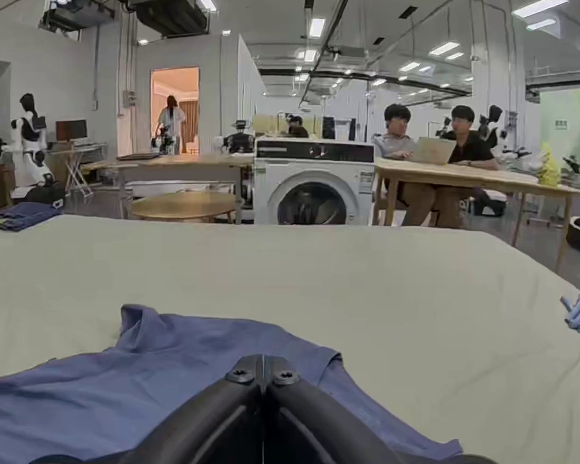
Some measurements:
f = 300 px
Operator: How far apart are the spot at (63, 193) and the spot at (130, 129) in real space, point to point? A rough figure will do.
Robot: Looks like 310 cm.
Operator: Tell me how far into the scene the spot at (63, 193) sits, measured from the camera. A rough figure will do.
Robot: Maybe 308 cm.
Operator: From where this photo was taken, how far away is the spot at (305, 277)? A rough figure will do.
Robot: The depth is 64 cm.
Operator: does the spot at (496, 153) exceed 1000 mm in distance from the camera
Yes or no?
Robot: Yes.
